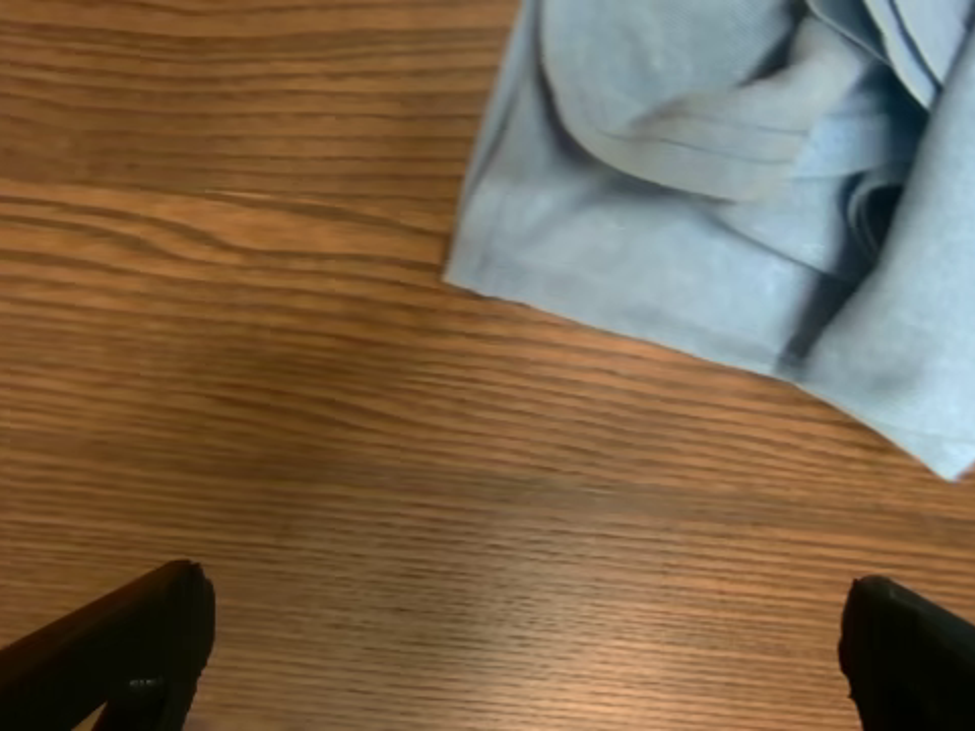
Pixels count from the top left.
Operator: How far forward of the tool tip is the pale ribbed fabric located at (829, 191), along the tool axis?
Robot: approx. 11.4 cm
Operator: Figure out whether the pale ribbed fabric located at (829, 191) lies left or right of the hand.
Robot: right
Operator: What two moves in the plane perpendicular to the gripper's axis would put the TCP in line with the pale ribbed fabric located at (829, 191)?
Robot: right 8.3 cm, then up 3.6 cm
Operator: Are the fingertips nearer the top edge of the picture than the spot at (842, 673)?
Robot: yes
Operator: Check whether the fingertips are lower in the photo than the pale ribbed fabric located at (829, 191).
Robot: yes
